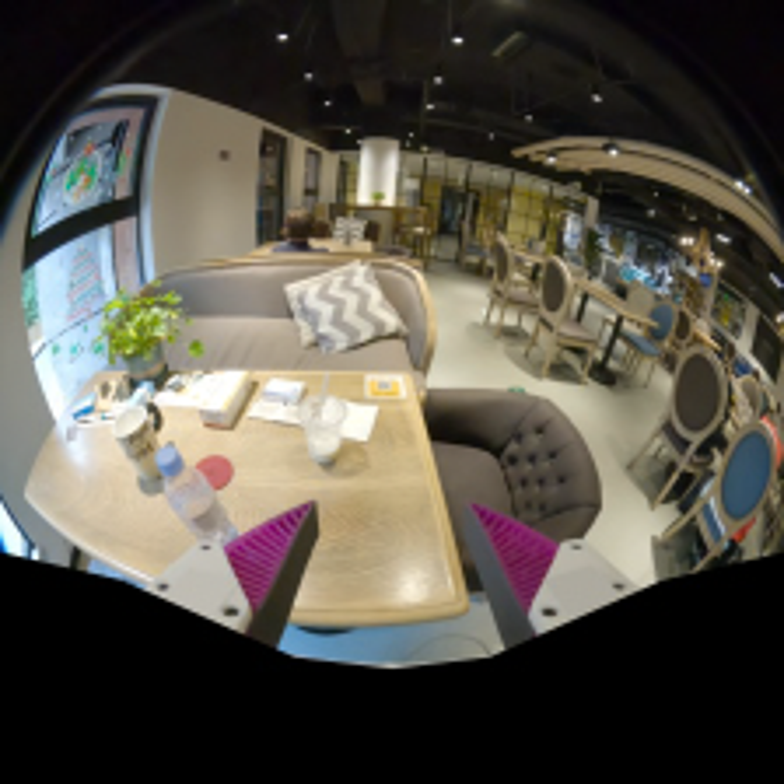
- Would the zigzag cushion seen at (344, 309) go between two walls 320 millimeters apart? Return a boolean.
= False
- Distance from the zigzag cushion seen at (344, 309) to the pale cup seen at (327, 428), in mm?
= 968
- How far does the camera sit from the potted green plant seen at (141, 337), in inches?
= 23.6
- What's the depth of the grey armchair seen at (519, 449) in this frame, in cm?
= 88.6
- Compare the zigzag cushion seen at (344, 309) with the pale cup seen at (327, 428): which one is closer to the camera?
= pale cup
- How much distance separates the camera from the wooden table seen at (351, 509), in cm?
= 48.5
